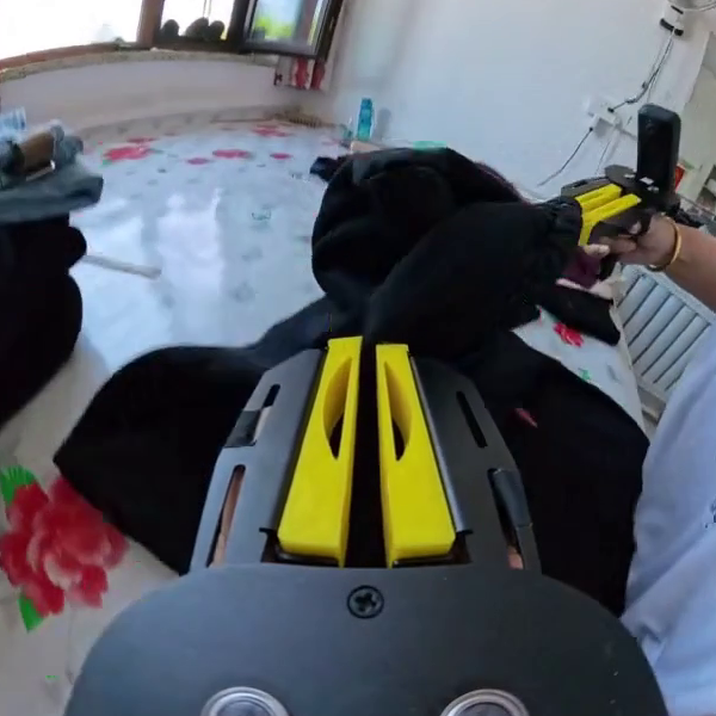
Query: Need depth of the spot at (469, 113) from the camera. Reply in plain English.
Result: In camera coordinates, the spot at (469, 113) has a depth of 66.1 in.
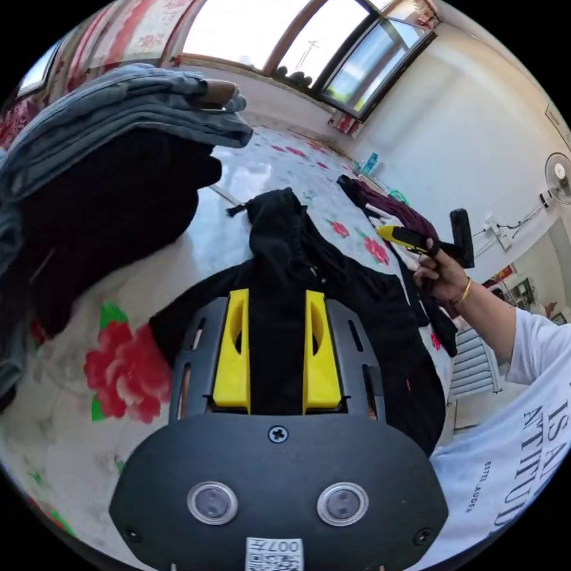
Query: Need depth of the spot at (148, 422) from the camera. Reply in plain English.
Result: In camera coordinates, the spot at (148, 422) has a depth of 7.2 in.
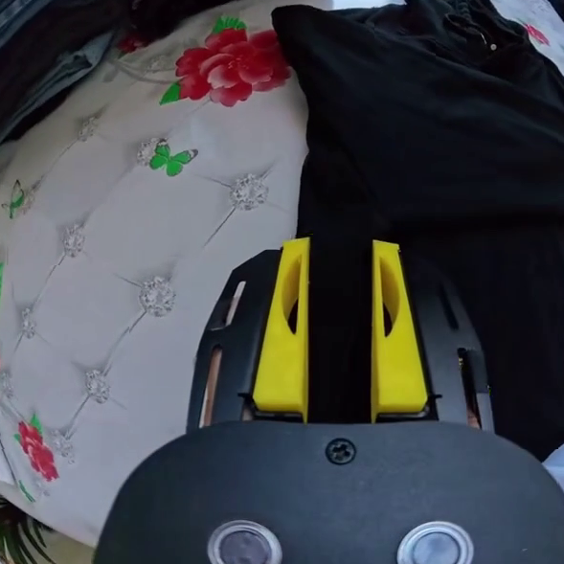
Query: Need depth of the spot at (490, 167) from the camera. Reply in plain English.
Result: In camera coordinates, the spot at (490, 167) has a depth of 9.2 in.
